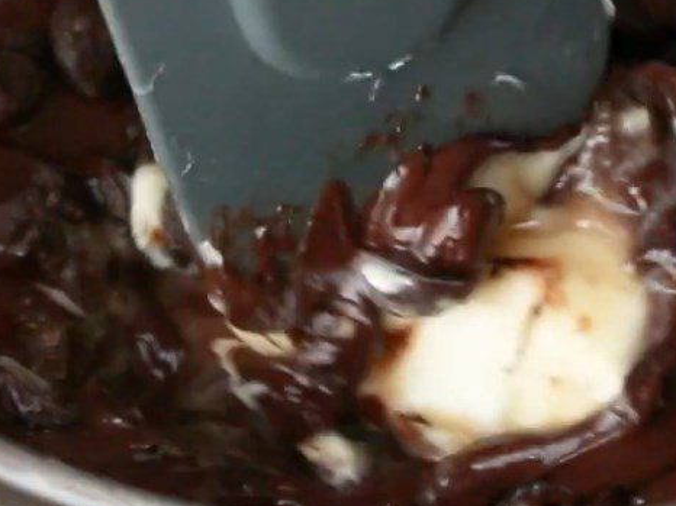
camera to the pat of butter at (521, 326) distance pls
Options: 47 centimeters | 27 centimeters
27 centimeters
